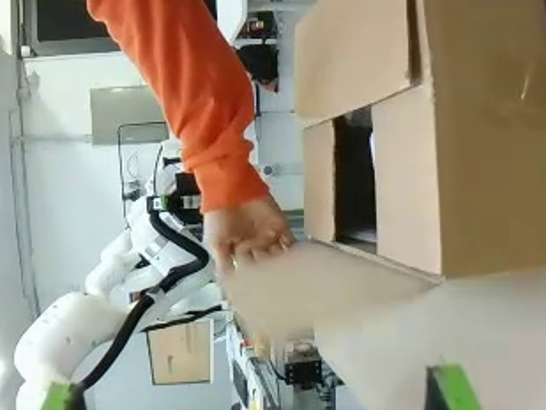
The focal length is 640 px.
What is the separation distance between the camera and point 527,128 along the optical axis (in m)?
0.41

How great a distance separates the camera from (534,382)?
0.47 meters

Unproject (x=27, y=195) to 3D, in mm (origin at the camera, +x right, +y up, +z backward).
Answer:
(-2089, 83, -5192)

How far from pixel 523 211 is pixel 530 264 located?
0.120 ft

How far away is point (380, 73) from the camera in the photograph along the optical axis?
0.45 m

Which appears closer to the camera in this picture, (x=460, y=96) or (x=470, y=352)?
(x=460, y=96)

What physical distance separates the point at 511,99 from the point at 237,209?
367 mm

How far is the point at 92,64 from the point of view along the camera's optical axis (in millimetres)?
5210

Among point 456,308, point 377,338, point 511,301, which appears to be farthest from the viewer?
point 377,338

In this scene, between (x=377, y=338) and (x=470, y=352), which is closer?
(x=470, y=352)

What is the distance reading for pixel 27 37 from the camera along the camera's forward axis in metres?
5.10

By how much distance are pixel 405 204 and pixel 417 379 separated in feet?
1.15

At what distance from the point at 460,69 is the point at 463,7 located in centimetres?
4.2

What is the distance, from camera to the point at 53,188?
5234 mm

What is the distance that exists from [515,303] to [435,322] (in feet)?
0.55

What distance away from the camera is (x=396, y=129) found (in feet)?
1.44

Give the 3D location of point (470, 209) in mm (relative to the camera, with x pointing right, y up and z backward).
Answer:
(126, -3, -397)

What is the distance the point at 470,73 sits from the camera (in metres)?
0.40

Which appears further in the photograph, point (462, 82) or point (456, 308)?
point (456, 308)

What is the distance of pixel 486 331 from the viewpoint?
54.5 centimetres

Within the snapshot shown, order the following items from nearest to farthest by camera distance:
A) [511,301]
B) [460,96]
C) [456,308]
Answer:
[460,96], [511,301], [456,308]

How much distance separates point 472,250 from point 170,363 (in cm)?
293.1

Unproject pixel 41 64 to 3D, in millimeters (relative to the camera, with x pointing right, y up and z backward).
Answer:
(-1962, 1204, -5133)
